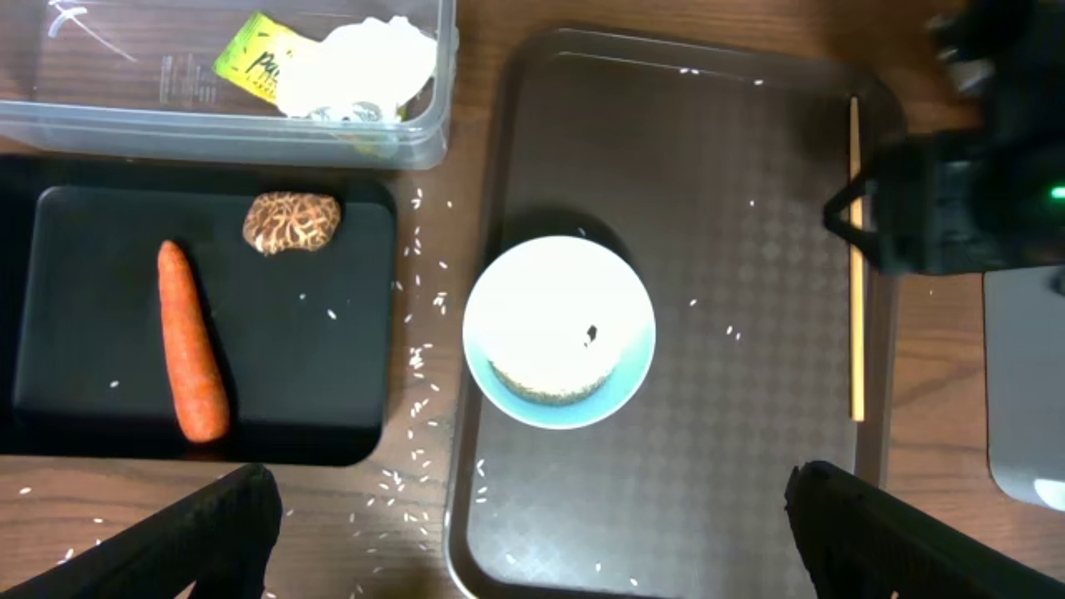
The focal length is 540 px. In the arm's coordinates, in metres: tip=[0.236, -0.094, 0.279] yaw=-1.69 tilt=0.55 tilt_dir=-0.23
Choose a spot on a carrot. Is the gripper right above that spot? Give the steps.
Carrot: pixel (202, 406)
Going straight down, the gripper lands at: (506, 387)
Offset right in the picture ≈ -0.195 m
Offset up in the picture ≈ -0.014 m
Picture right, in the arm's axes = (cos(yaw), sin(yaw)) = (cos(-1.69), sin(-1.69)) = (-0.119, -0.993)
Picture up, in the arm's axes = (-sin(yaw), cos(yaw)) = (0.993, -0.119)
Move = offset right * picture right + offset up * picture up = -0.195 * (-0.119, -0.993) + (-0.014) * (0.993, -0.119) = (0.009, 0.195) m
New position = tip + move = (0.236, -0.094) + (0.009, 0.195) = (0.245, 0.101) m
Distance to move = sqrt(0.009^2 + 0.195^2) = 0.195 m
Lined up (within 0.02 m)? 0.195 >= 0.02, so no
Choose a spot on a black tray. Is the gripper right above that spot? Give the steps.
Black tray: pixel (90, 213)
Going straight down, the gripper lands at: (506, 387)
Offset right in the picture ≈ -0.292 m
Offset up in the picture ≈ 0.115 m
Picture right, in the arm's axes = (cos(yaw), sin(yaw)) = (cos(-1.69), sin(-1.69)) = (-0.119, -0.993)
Picture up, in the arm's axes = (-sin(yaw), cos(yaw)) = (0.993, -0.119)
Move = offset right * picture right + offset up * picture up = -0.292 * (-0.119, -0.993) + 0.115 * (0.993, -0.119) = (0.149, 0.276) m
New position = tip + move = (0.236, -0.094) + (0.149, 0.276) = (0.385, 0.182) m
Distance to move = sqrt(0.149^2 + 0.276^2) = 0.314 m
Lined up (within 0.02 m)? 0.314 >= 0.02, so no
